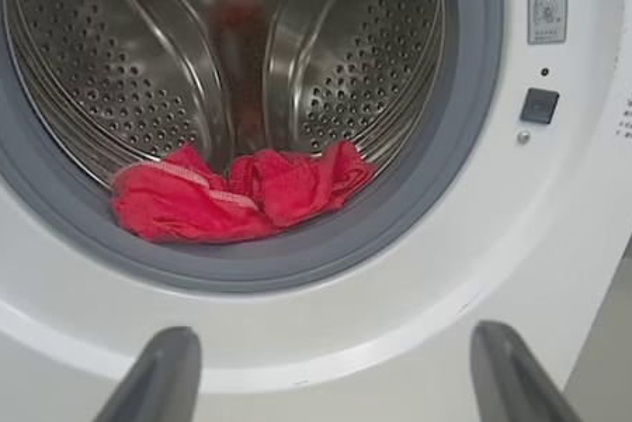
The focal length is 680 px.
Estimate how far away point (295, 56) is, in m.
0.740
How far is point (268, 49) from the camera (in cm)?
74.2
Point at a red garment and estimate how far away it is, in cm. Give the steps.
Pixel: (173, 203)
Endpoints: (112, 194), (355, 190)
Size in pixels = √((355 − 112)² + (194 − 190)²) = 243 px
True size ≈ 18.0 cm
Distance from the camera = focal length × true size ÷ size in pixels = 680 × 18.0 ÷ 243 = 50.4 cm
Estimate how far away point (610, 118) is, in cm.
43.4
